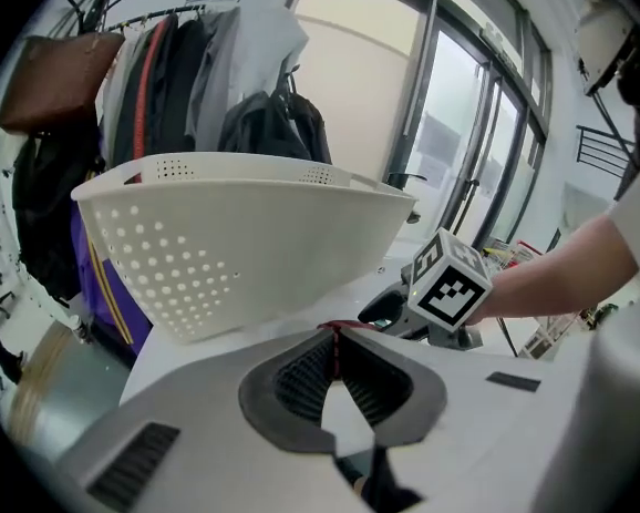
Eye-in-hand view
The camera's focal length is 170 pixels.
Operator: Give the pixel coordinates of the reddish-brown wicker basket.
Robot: I can't see the reddish-brown wicker basket here.
Operator: Estimate how far from the lens the white perforated basket at pixel 234,244 is. Give it in millimetres. No need to be exact.
Robot: Approximately 102 mm
Operator: What's the distance from my viewpoint to the surface at 237,155? Give it in millimetres. No need to be exact.
Robot: Approximately 258 mm
Operator: What distance separates the surface at 436,254 from the camera? Give it in millimetres. No need to be exact.
Robot: Approximately 147 mm
